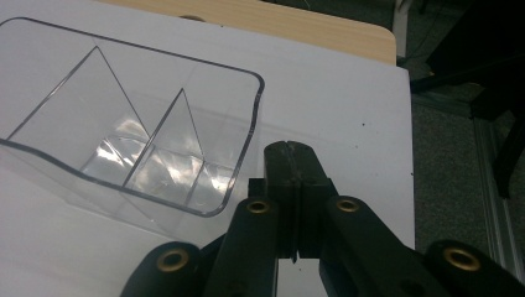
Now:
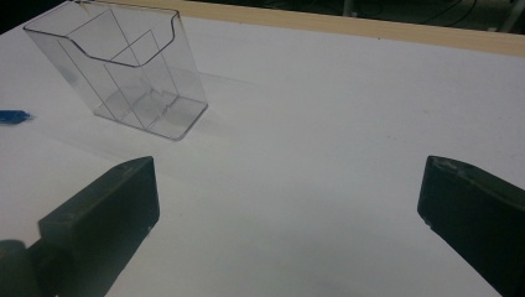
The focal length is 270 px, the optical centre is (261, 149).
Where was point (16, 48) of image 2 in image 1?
out of view
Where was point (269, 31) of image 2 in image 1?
[94, 12]
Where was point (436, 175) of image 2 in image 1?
on the gripper
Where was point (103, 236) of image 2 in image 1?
on the gripper
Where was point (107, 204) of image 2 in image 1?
on the gripper
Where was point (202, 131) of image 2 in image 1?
out of view
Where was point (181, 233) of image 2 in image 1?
out of view
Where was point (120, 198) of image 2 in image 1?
on the gripper
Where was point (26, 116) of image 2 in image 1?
out of view
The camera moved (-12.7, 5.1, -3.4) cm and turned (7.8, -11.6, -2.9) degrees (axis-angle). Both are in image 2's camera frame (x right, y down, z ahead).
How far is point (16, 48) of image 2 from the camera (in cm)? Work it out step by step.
In image 1: out of view, so can't triangulate
Depth ≈ 43.4 cm
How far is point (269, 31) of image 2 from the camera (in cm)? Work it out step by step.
In image 1: (94, 12)
Lens distortion: small
With the camera's turn undone = (94, 12) rotated by (-7.8, 11.6, 2.9) degrees = (174, 60)
Disparity in x = 174 - 269 = -95 px
Pixels from centre = 174 - 261 = -87 px
Depth = (focal length · move right - pixels from centre · move ahead) / disparity = (270 · (-12.7) - (-87) · (-3.4)) / (-95) = (-3429 - 295.8) / (-95) = -3724.8 / (-95) = 39.2 cm
